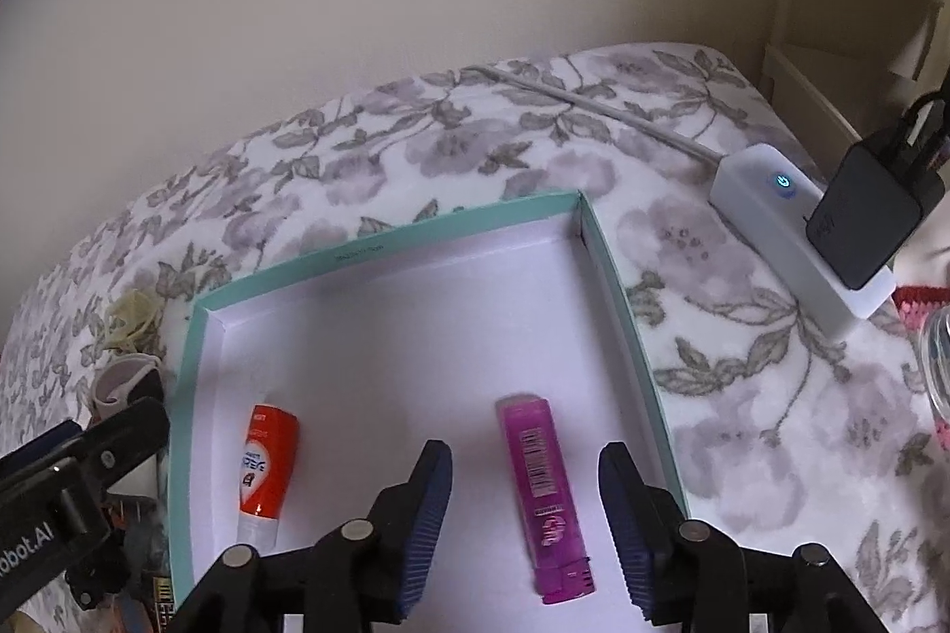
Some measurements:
Seen through the back of a slide of this image, which side holds the white charger, right or left?
left
Does the white charger fall inside the right half of the frame?
yes
